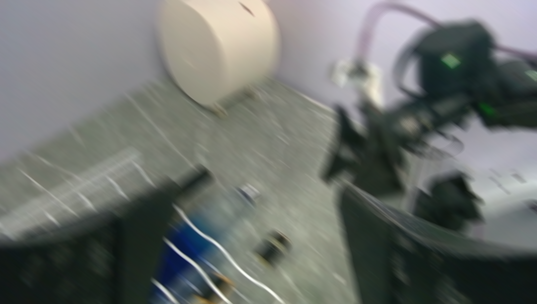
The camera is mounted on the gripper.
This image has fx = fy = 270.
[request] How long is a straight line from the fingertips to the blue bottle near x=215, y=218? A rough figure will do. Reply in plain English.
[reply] Straight-line range from the fingertips to the blue bottle near x=215, y=218: 0.31m.
